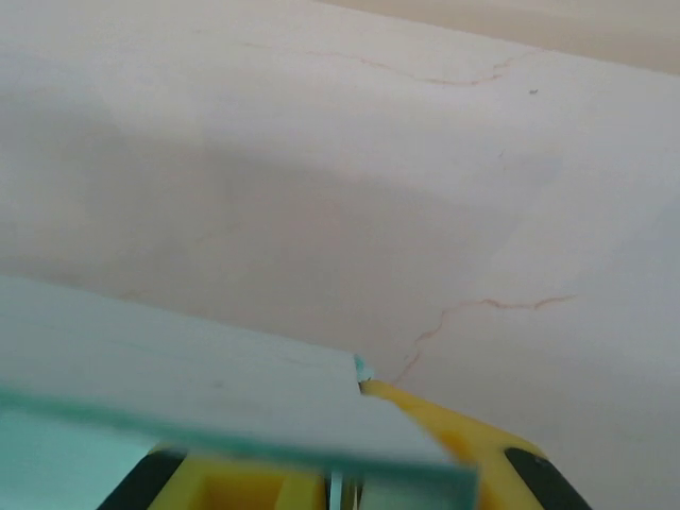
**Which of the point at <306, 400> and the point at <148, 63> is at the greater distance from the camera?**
point at <148, 63>

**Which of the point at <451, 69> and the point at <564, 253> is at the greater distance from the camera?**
point at <451, 69>

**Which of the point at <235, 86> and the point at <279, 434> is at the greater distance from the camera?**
point at <235, 86>

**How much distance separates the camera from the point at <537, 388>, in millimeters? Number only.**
194

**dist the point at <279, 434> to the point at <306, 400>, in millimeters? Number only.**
13

